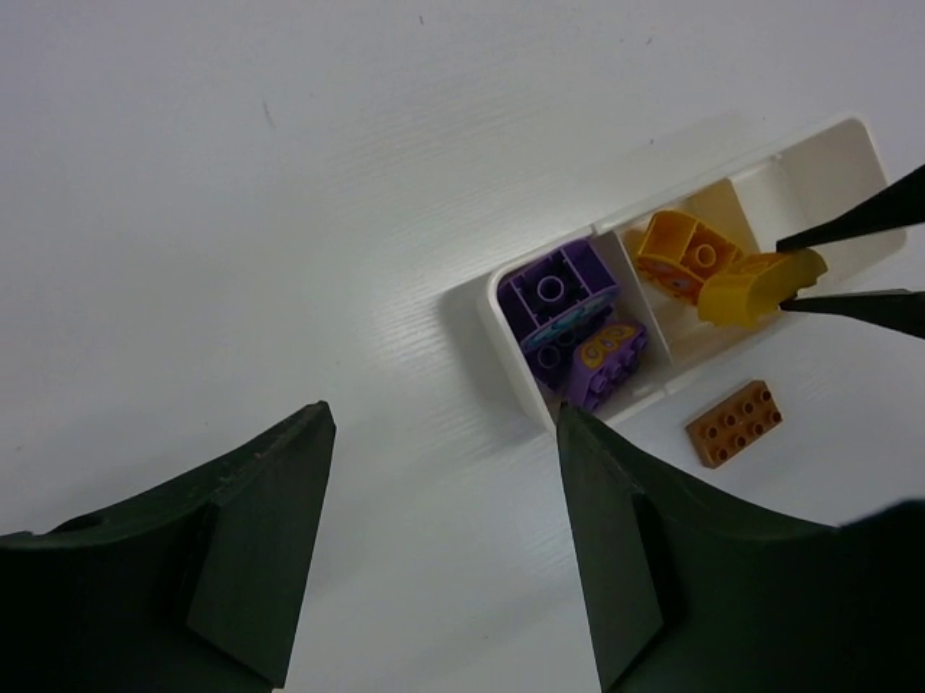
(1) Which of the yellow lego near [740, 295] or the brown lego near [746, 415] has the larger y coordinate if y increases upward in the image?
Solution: The yellow lego
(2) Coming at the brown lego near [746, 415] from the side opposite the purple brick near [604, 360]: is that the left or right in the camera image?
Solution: Right
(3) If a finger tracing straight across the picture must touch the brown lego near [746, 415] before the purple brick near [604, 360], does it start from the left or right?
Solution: Right
